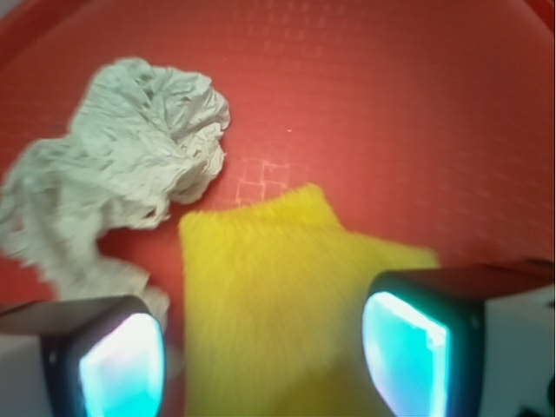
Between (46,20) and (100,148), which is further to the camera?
(46,20)

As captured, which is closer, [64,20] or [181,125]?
[181,125]

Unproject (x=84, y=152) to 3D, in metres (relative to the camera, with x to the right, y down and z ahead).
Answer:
(-0.060, -0.020, 0.093)

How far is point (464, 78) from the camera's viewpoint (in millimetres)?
119

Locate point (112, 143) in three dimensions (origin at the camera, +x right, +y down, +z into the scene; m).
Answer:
(-0.049, -0.022, 0.091)

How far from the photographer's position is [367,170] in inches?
4.45

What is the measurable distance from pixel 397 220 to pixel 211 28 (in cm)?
11.7

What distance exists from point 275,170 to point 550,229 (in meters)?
0.117

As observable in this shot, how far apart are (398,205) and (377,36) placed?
77 millimetres

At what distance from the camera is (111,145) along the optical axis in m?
0.091

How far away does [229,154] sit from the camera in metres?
0.116

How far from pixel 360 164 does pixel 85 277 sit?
10.9 centimetres

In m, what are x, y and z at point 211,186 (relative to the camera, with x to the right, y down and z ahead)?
(-0.021, -0.010, 0.114)

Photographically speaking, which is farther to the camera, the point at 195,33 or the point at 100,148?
the point at 195,33

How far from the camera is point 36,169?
0.097m

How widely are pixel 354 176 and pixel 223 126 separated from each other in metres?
0.056

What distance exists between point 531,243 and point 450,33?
0.100m

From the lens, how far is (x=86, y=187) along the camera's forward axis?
0.092m

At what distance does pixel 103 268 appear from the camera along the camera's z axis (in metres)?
0.093

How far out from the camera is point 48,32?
13.2 cm

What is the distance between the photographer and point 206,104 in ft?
0.346
